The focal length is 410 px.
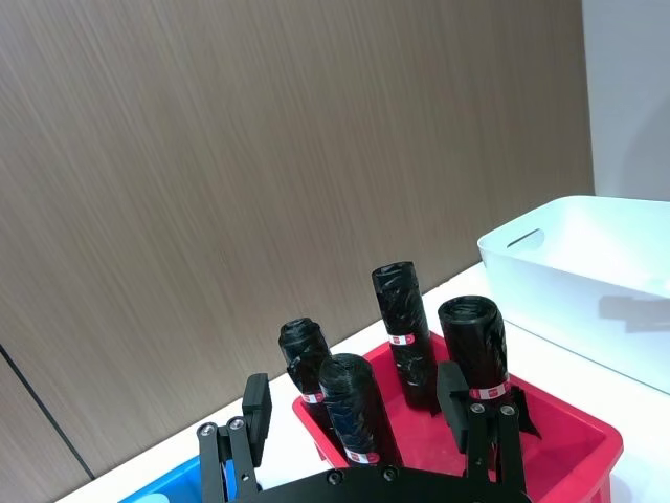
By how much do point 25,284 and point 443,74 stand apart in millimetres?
625

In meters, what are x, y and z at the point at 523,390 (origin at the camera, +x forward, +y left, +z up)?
(0.355, -0.162, -0.126)

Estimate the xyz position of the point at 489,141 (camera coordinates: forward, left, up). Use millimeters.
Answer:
(714, -265, 179)

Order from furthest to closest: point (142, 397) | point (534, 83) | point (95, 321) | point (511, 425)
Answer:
point (534, 83) → point (142, 397) → point (95, 321) → point (511, 425)

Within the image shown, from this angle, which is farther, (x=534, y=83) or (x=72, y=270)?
(x=534, y=83)

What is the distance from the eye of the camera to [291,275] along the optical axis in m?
0.588

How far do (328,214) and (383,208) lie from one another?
0.096 m

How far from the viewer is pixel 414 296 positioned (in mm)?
430

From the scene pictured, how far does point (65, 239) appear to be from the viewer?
0.454m

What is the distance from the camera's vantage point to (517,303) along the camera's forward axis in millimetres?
530

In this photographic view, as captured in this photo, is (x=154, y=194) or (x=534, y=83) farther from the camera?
(x=534, y=83)

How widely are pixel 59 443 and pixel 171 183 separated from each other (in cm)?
33.7

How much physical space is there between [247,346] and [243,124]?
0.983 feet

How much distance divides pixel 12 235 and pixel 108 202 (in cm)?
9.8

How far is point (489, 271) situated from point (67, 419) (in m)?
0.555

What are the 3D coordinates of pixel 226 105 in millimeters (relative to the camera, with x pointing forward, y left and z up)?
(506, 136, 172)

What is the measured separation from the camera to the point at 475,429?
0.484ft

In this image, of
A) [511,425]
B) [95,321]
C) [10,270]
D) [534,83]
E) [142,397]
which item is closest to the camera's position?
[511,425]

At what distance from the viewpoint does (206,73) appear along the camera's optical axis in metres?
0.489

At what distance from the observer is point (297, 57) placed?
1.754 feet

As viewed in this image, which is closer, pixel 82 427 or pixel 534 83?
pixel 82 427

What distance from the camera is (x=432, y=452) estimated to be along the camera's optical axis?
405 millimetres

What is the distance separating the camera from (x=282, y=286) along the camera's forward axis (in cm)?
58.4
